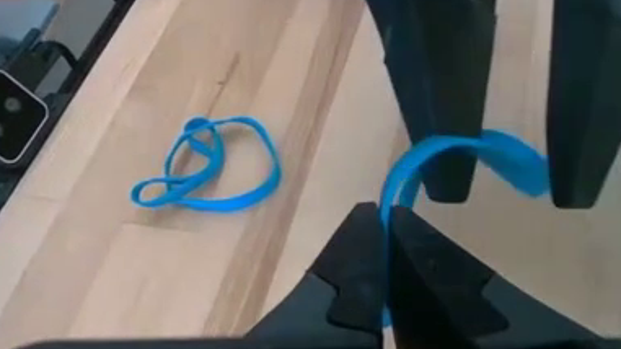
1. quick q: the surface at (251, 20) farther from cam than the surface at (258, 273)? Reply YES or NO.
YES
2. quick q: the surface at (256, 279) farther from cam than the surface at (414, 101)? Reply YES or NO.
YES
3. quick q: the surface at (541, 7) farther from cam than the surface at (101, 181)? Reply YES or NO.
NO
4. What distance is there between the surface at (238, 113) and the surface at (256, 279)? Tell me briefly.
About 97 mm, straight-line.
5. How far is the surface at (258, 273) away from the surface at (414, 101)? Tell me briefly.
About 135 mm, straight-line.
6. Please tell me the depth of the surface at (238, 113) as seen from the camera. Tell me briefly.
Maybe 287 mm.
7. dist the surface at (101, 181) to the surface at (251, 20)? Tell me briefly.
About 130 mm apart.
